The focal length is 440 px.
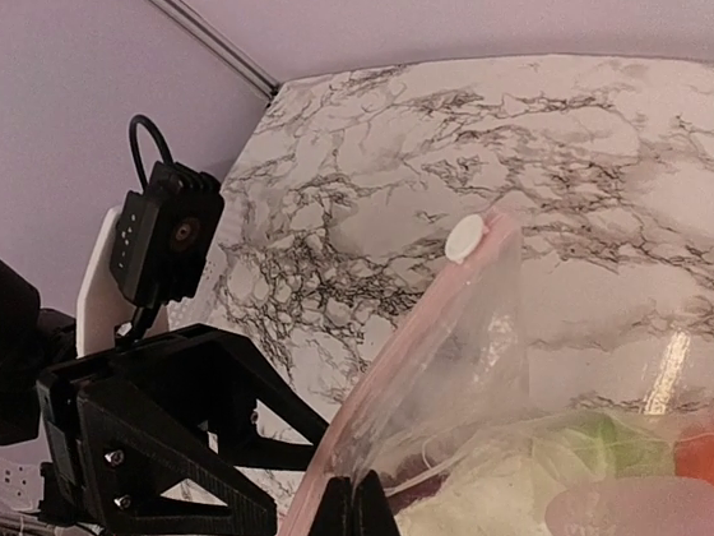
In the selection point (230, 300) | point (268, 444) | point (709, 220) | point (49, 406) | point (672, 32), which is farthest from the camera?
point (230, 300)

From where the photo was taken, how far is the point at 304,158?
58.7 cm

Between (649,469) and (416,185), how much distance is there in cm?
33.0

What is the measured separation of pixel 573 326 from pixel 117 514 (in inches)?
11.57

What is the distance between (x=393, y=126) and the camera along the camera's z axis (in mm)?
500

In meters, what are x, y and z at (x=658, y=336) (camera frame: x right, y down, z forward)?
(0.202, 0.045, 0.244)

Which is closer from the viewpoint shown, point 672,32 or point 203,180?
point 203,180

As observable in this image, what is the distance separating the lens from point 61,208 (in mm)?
607

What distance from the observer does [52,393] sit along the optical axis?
0.131m

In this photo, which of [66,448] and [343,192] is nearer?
[66,448]

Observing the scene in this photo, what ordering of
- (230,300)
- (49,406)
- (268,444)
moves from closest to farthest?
(49,406) → (268,444) → (230,300)

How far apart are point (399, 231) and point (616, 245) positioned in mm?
205

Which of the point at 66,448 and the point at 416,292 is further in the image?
the point at 416,292

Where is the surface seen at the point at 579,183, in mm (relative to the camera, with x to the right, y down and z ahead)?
(183, -69, 325)

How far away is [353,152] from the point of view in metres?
0.524

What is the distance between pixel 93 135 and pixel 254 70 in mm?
322

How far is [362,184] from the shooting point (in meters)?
0.488

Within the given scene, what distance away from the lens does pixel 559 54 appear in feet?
1.299

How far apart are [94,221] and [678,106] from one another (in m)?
0.804

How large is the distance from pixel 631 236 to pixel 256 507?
0.984ft

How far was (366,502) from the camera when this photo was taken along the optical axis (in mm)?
78

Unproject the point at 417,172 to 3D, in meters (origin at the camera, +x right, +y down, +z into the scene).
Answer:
(0.063, -0.097, 0.443)

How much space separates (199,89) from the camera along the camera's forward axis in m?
0.723
